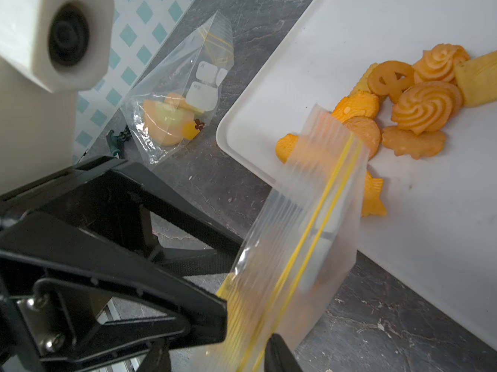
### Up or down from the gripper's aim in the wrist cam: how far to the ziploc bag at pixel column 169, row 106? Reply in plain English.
Go 60 mm up.

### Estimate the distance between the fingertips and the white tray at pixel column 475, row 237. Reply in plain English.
It's 219 mm.

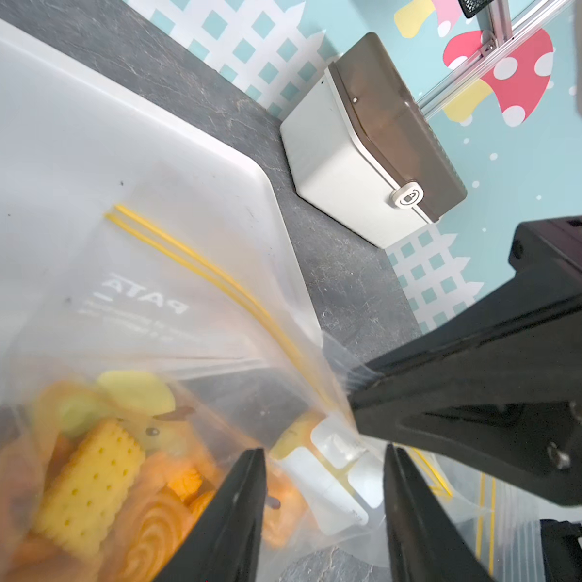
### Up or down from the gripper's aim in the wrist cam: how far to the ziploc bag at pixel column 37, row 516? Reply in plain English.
Go 43 mm down.

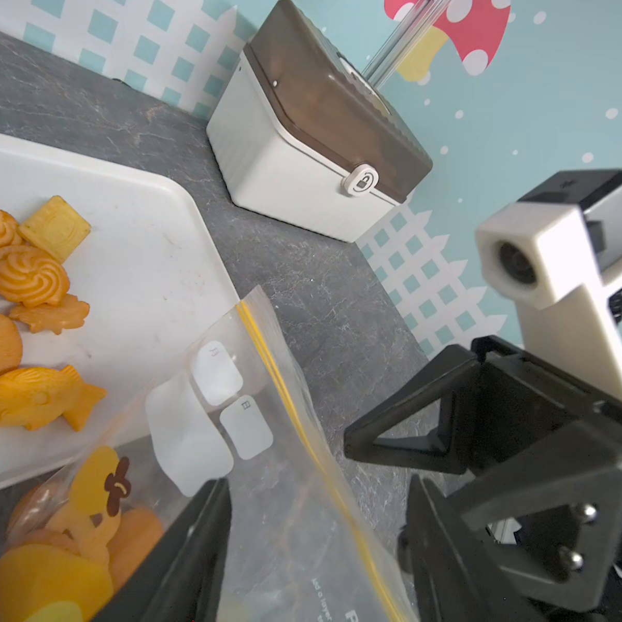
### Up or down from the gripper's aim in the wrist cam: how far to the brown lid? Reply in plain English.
Go 86 mm up.

